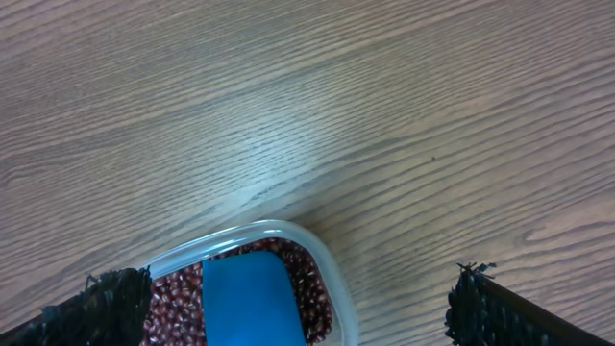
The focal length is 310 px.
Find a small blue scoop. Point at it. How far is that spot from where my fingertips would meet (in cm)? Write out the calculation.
Where the fingertips would meet: at (304, 286), depth ≈ 9.5 cm
Small blue scoop: at (251, 308), depth ≈ 16.3 cm
Forward = object depth − fingertip depth = 16.3 − 9.5 = 6.8 cm
Right of the fingertips ≈ -2.8 cm
Down from the fingertips ≈ 3.7 cm
Total distance = √(forward² + right² + down²) = √(6.8² + (-2.8)² + 3.7²) = 8.2 cm
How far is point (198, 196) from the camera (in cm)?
26.7
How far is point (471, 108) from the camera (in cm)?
27.7
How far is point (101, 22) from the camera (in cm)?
27.5
